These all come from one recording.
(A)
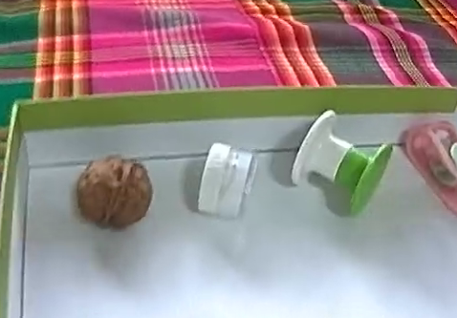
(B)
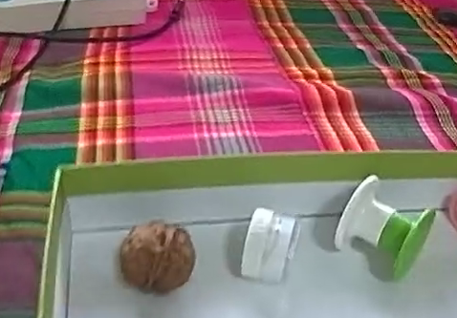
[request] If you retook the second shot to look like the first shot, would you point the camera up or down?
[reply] Down.
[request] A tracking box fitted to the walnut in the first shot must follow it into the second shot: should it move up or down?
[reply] Down.
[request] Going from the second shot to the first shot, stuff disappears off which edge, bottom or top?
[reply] Top.
